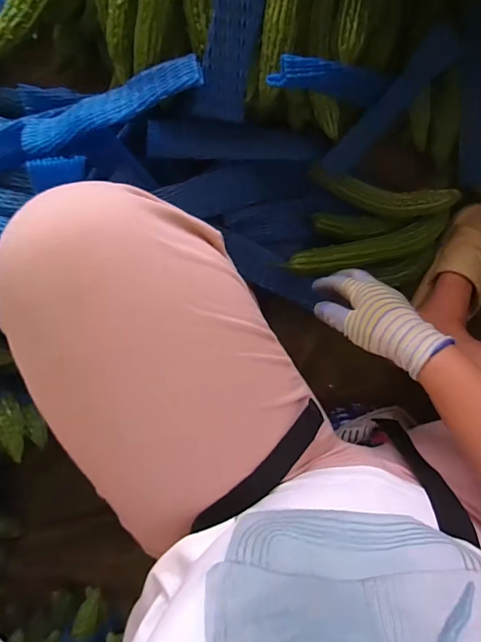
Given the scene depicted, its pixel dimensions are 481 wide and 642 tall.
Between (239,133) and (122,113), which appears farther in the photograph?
(239,133)

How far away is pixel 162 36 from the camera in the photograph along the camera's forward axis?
1.523 ft

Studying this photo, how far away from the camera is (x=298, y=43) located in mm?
472

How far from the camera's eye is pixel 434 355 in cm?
36.9

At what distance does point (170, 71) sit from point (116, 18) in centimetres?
10.2

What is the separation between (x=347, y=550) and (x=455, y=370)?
0.190m

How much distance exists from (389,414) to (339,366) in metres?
0.106

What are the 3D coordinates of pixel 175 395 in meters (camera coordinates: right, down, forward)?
(-0.049, 0.057, 0.340)

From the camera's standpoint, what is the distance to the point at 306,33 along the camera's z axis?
466mm

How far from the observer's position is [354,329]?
413 millimetres

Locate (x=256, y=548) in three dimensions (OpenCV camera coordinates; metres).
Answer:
(0.011, 0.133, 0.259)

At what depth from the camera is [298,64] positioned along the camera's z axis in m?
0.402

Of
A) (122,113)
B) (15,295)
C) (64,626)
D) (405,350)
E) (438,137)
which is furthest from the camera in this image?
(64,626)

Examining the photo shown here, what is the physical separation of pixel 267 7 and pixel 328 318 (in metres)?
0.345

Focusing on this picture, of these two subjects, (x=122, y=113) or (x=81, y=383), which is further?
(x=122, y=113)

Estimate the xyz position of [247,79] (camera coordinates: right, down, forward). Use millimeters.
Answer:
(9, -283, 463)

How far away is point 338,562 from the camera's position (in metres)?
0.248

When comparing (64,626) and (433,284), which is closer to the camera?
(433,284)

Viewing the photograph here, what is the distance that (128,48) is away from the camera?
1.640 feet

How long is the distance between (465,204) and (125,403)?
525mm

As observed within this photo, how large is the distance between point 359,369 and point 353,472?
0.314m

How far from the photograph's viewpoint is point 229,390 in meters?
0.340

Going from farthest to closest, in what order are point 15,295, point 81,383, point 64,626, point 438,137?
1. point 64,626
2. point 438,137
3. point 81,383
4. point 15,295
